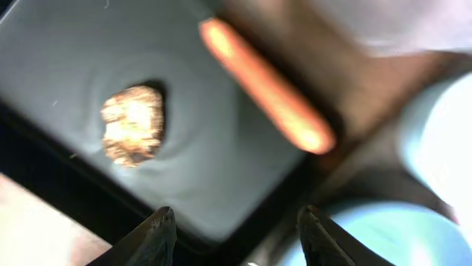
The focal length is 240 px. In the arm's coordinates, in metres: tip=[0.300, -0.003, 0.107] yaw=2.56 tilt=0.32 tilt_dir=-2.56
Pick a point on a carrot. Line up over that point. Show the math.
Carrot: pixel (297, 119)
Going straight down, the gripper lands at: (219, 150)
Error right in the image ≈ 0.059 m
Error up in the image ≈ 0.030 m
Image right, in the arm's axes = (cos(yaw), sin(yaw)) = (cos(2.56), sin(2.56)) = (-0.836, 0.549)
Image up, in the arm's axes = (-sin(yaw), cos(yaw)) = (-0.549, -0.836)
Move = error right × image right + error up × image up = 0.059 × (-0.836, 0.549) + 0.030 × (-0.549, -0.836) = (-0.066, 0.007) m
New position = tip + move = (0.300, -0.003) + (-0.066, 0.007) = (0.234, 0.004) m
Distance to move = √((-0.066)² + 0.007²) = 0.066 m
Lined up before the move (within 0.02 m)? 0.066 ≥ 0.02, so no
